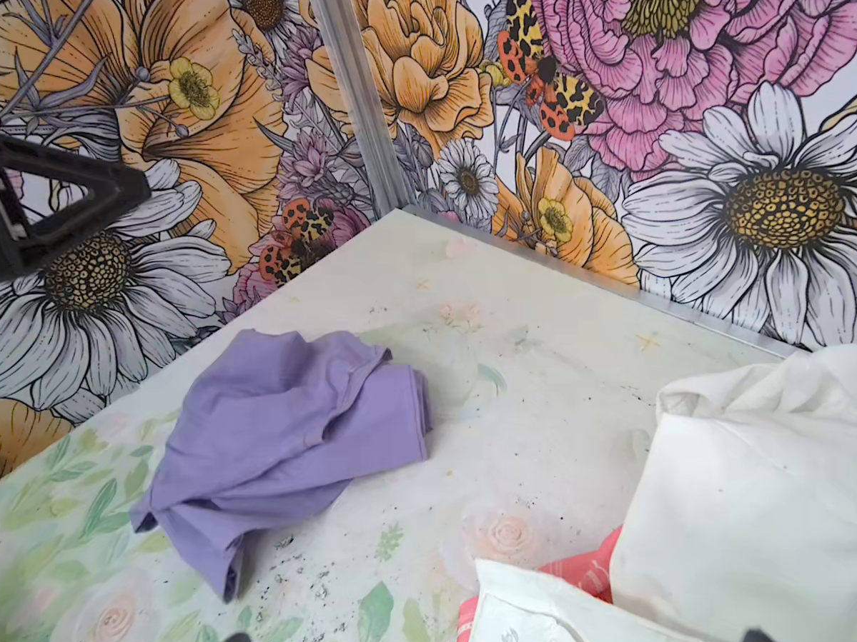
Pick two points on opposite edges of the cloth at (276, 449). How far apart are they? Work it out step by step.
True span ≈ 18.7 cm
Opposite edges: (214, 363), (321, 510)
Span in pixels = √((321 − 214)² + (510 − 363)²) = 182 px
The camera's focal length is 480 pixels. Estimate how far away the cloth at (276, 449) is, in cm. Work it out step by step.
Distance from the camera = focal length × true span / span in pixels = 480 × 18.7 / 182 = 49.3 cm
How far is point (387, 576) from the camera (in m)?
0.424
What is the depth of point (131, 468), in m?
0.558
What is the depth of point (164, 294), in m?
0.684
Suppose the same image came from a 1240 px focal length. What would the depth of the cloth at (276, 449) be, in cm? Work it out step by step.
Distance from the camera = focal length × true span / span in pixels = 1240 × 18.7 / 182 = 127.4 cm
